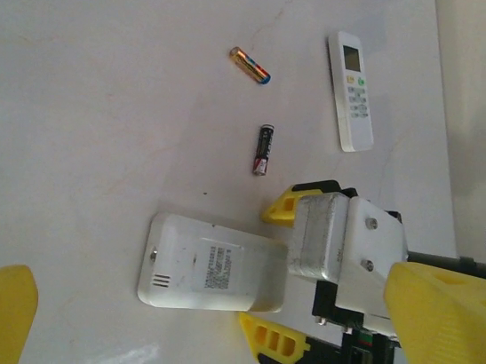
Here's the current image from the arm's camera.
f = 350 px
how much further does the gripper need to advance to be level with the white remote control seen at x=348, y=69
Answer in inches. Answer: about 12.3 in
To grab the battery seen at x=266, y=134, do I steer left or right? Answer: right
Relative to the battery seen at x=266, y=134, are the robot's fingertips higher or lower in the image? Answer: lower
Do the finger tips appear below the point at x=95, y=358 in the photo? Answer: no
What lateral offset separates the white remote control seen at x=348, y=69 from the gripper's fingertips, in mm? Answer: 154 mm to the right
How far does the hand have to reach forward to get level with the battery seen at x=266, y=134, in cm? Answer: about 19.7 cm
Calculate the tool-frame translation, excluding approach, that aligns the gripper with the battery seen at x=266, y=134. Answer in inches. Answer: 1.9 in to the right, 1.6 in down
